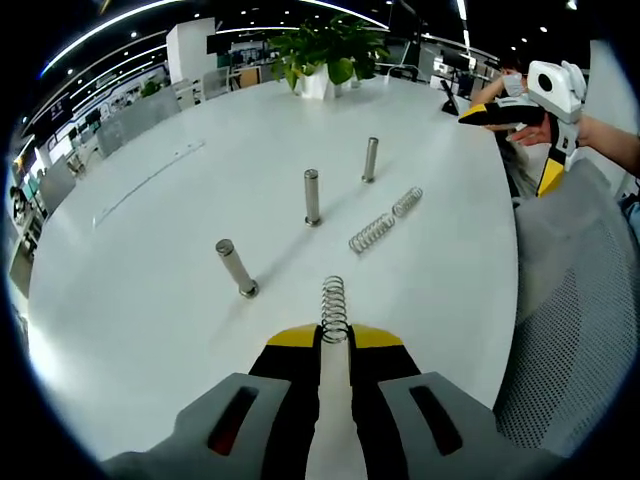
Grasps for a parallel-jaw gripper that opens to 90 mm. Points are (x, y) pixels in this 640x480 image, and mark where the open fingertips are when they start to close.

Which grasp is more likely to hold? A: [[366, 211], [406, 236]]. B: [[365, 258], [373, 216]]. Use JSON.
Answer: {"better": "A", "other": "slips"}

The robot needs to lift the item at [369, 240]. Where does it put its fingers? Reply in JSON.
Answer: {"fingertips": [[349, 220], [392, 252]]}

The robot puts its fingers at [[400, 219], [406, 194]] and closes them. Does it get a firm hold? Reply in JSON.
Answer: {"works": false, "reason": "finger_hits_object"}

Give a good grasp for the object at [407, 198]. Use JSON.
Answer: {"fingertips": [[392, 197], [421, 210]]}

